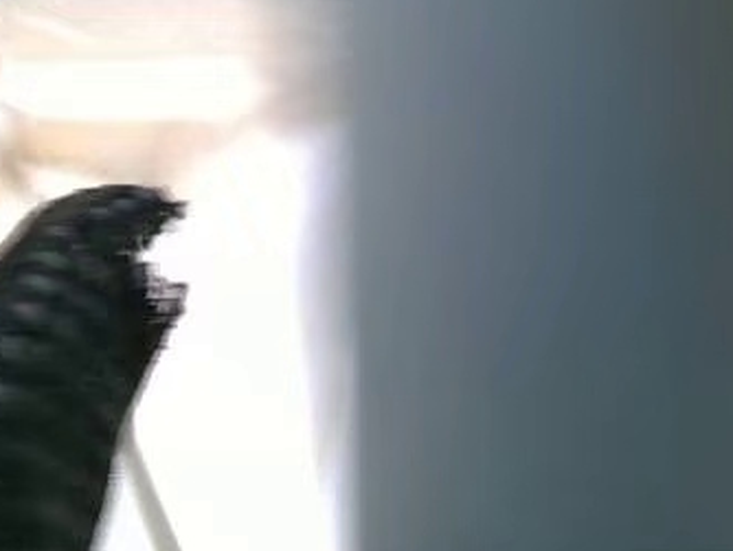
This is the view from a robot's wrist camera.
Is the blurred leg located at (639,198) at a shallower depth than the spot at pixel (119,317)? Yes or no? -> yes
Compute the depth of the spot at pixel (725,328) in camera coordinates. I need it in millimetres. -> around 62 mm
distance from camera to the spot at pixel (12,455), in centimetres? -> around 6.7 cm
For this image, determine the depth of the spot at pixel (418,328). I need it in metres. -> around 0.068 m
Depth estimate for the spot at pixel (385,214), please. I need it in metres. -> around 0.063 m
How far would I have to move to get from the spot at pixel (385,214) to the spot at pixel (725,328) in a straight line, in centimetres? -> around 2.5 cm
